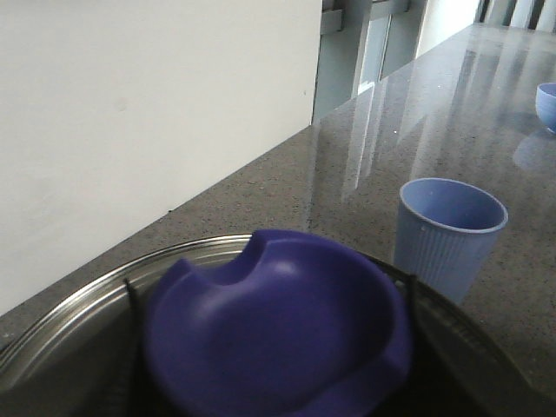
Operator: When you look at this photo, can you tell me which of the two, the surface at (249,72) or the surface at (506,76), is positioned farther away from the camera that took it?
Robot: surface at (506,76)
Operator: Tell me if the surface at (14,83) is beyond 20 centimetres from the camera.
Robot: yes
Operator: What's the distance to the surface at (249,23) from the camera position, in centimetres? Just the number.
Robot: 52.0
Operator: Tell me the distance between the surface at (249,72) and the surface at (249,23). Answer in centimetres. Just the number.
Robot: 5.8
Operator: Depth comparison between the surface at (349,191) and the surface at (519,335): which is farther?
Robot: surface at (349,191)
